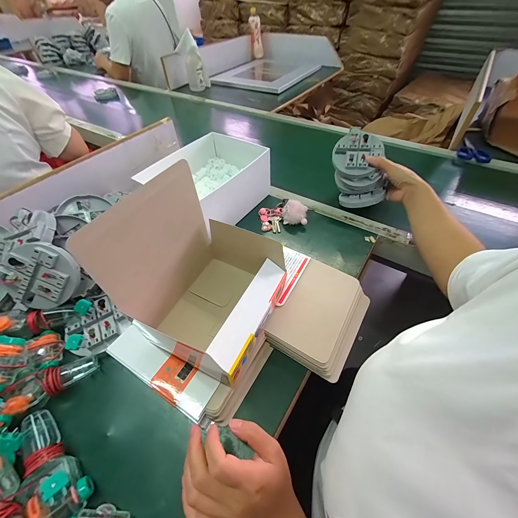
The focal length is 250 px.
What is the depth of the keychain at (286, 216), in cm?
57.4
